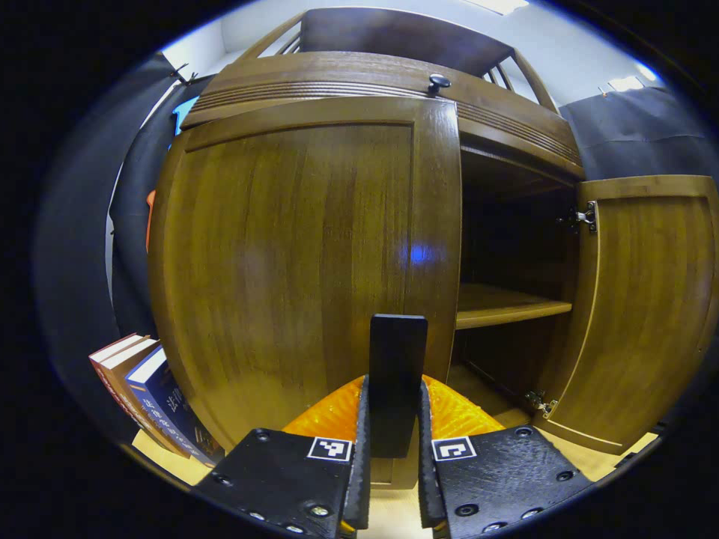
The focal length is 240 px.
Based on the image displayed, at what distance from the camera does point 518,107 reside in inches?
7.80

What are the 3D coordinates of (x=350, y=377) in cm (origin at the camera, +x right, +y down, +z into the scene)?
(-0.9, 8.9, 15.9)

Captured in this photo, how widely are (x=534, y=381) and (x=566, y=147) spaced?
0.459 meters

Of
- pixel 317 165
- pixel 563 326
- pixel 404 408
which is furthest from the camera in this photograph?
pixel 563 326

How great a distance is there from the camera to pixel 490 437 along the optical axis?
56 millimetres

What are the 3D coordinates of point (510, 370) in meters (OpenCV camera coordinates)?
(0.302, 0.241, 0.379)

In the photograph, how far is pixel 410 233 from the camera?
14.5 cm

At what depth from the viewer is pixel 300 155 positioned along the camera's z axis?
0.149 metres

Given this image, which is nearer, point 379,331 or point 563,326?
point 379,331

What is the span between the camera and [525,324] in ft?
1.171

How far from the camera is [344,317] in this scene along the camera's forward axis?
0.155 meters

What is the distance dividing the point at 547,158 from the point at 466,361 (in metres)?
0.582

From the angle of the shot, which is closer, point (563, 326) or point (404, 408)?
point (404, 408)

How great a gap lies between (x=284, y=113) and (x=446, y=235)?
0.164 meters

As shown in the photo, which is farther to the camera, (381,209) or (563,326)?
(563,326)

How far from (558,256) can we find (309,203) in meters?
0.370

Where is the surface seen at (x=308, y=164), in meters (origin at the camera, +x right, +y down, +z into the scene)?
(-0.038, -0.082, 0.149)

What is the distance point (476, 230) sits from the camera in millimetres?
542

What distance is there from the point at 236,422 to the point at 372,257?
0.241 meters

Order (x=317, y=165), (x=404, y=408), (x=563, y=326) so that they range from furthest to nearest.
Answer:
(x=563, y=326)
(x=317, y=165)
(x=404, y=408)

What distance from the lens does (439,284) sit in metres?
0.146

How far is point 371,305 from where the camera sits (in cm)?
15.2

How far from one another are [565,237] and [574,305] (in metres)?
0.121
